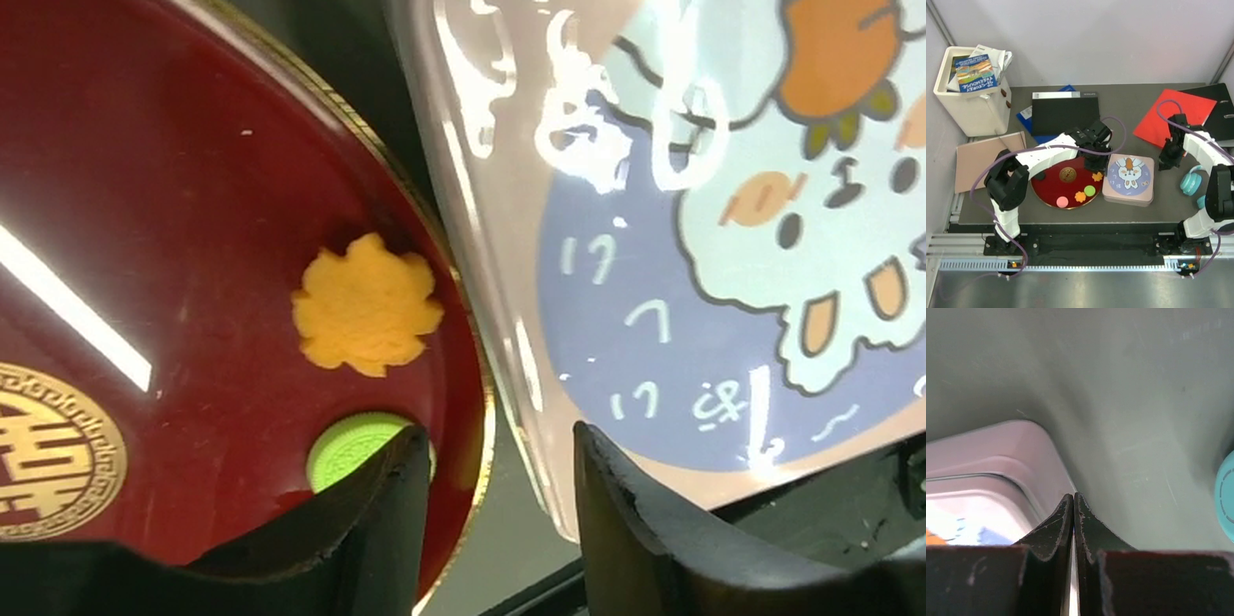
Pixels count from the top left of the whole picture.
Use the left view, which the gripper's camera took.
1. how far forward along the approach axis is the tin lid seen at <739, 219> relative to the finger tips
4.7 centimeters
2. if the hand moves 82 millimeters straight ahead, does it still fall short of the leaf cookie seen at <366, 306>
no
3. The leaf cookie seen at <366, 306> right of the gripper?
no
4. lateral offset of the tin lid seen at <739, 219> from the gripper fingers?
6.1 centimeters to the right
